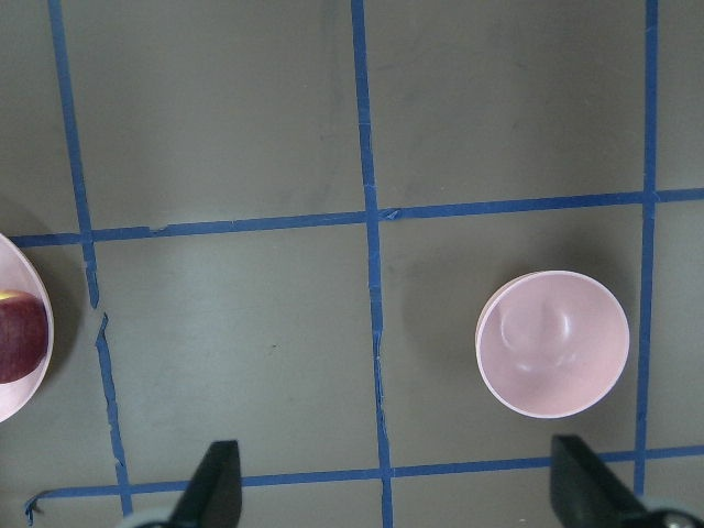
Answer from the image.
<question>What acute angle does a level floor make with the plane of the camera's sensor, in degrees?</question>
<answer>9 degrees</answer>
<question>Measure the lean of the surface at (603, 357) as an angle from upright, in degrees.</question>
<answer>23 degrees</answer>
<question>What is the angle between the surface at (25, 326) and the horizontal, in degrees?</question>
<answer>78 degrees</answer>
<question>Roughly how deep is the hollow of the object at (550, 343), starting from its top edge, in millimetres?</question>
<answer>50 mm</answer>
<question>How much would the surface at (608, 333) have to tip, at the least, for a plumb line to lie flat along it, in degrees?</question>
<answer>26 degrees</answer>
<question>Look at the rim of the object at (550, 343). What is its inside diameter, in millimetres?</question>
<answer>112 mm</answer>
